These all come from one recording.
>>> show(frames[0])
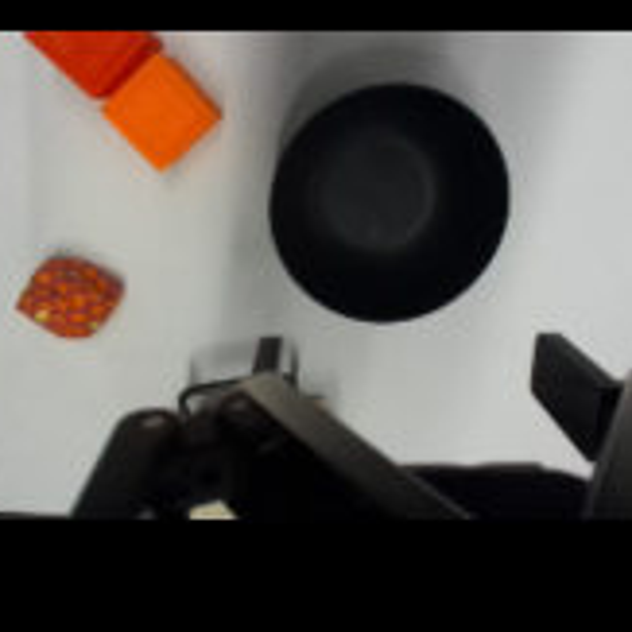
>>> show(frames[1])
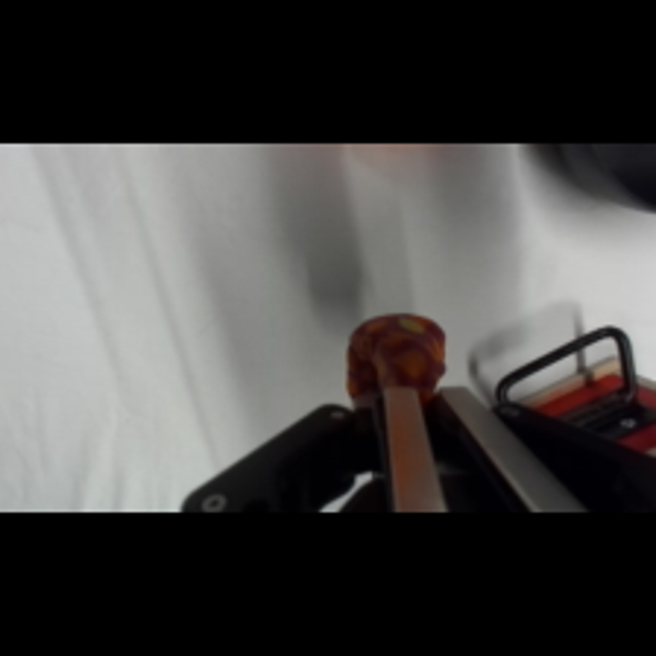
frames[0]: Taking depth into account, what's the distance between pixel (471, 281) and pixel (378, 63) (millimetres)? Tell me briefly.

~184 mm

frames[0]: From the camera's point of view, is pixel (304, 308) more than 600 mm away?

No

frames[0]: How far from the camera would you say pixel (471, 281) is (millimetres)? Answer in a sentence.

The camera is 365 mm from pixel (471, 281).

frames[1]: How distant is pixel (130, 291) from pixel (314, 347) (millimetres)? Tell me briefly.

Straight line: 149 mm.

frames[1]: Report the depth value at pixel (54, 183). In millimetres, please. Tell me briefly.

Estimated at 250 mm.

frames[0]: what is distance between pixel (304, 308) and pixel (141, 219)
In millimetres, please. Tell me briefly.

About 160 mm, straight-line.

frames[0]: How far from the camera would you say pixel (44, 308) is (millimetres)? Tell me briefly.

About 356 mm from the camera.

